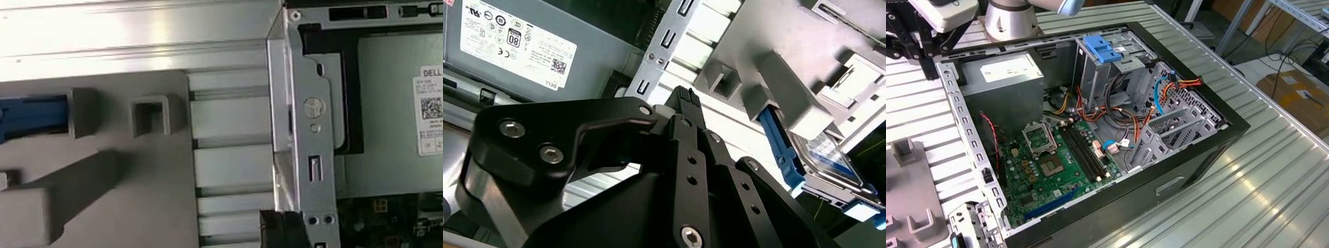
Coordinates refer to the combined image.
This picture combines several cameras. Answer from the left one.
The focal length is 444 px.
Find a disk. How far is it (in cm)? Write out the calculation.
Pixel: (2, 123)
Edge pixels: (3, 98), (7, 140)
Span in pixels = √((7 − 3)² + (140 − 98)²) = 42 px
True span ≈ 2.4 cm
Distance = focal length × true span / span in pixels = 444 × 2.4 / 42 = 25.4 cm
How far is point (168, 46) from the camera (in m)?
0.37
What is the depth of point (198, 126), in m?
0.37
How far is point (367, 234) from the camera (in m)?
0.34
